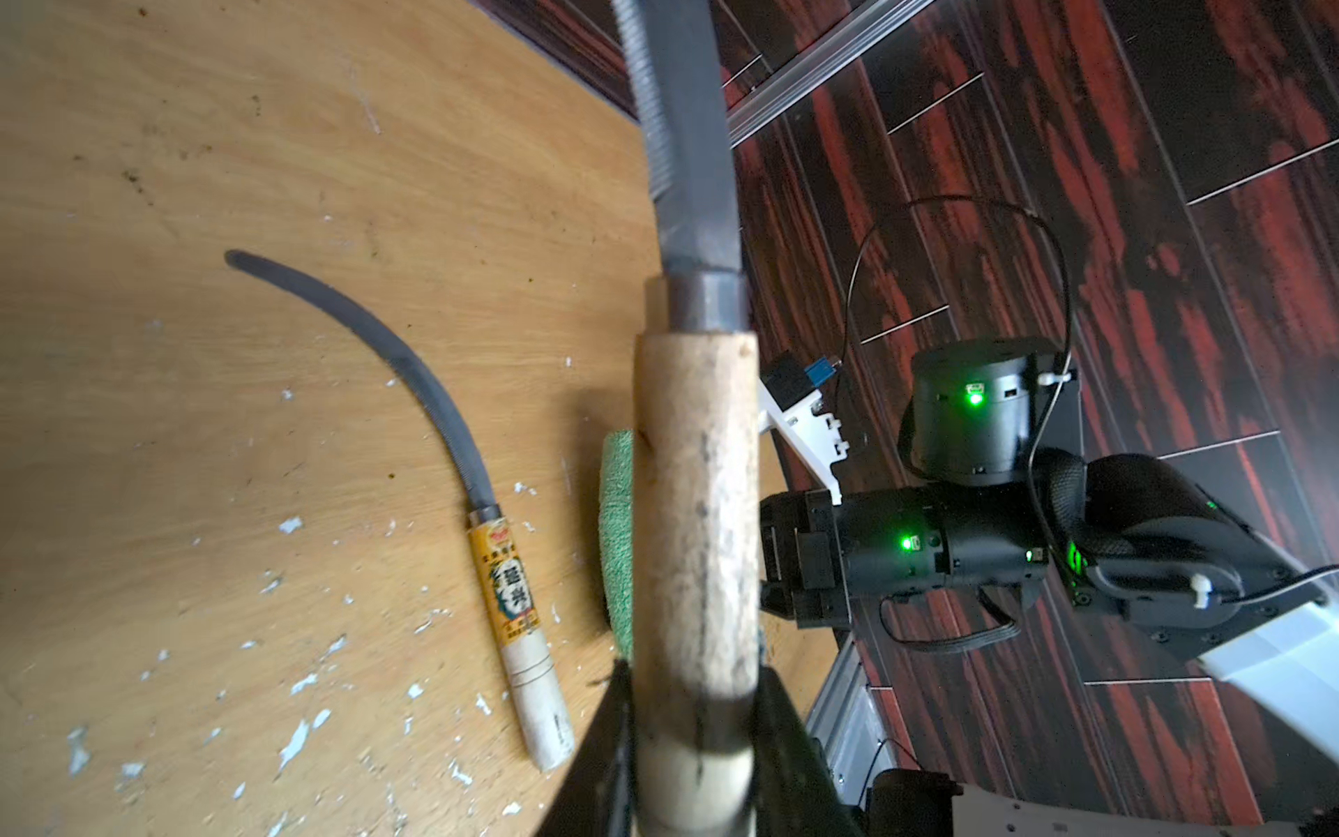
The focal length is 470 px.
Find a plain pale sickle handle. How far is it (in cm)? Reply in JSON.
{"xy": [704, 629], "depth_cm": 6.6}
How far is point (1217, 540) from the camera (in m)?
0.201
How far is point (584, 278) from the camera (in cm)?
42.2
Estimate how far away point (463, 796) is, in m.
0.228
